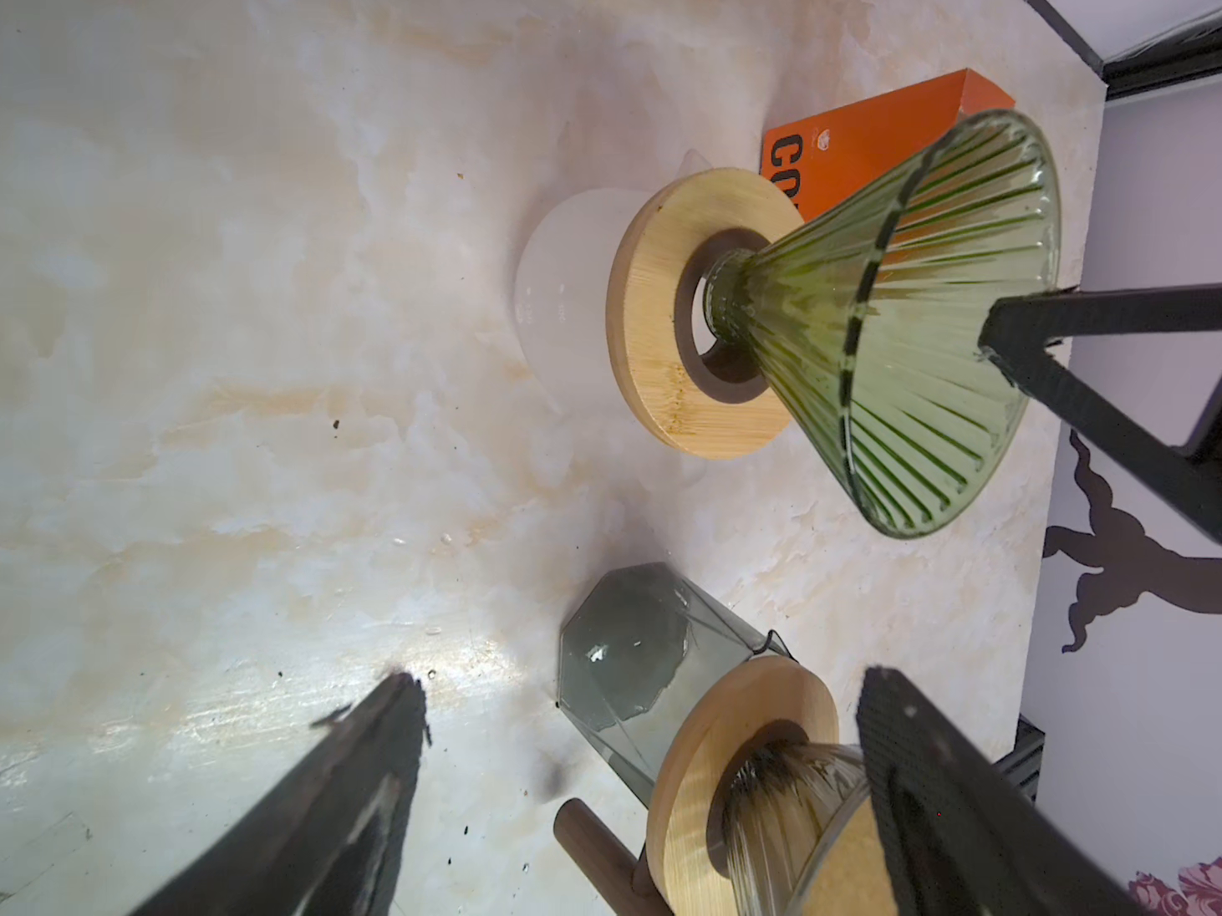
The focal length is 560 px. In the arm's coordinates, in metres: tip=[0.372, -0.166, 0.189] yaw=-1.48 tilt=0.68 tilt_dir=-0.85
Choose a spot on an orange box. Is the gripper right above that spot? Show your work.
Orange box: pixel (832, 151)
Going straight down, the gripper lands at: (405, 487)
Gap right in the picture ≈ 0.208 m
Gap up in the picture ≈ 0.151 m
Picture right, in the arm's axes = (cos(yaw), sin(yaw)) = (cos(-1.48), sin(-1.48)) = (0.091, -0.996)
Picture up, in the arm's axes = (-sin(yaw), cos(yaw)) = (0.996, 0.091)
Move = gap right × picture right + gap up × picture up = 0.208 × (0.091, -0.996) + 0.151 × (0.996, 0.091) = (0.169, -0.193) m
Target = tip + move = (0.372, -0.166) + (0.169, -0.193) = (0.541, -0.359) m
Length of the move = √(0.169² + (-0.193)²) = 0.257 m
Lined up (within 0.02 m)? 0.257 ≥ 0.02, so no
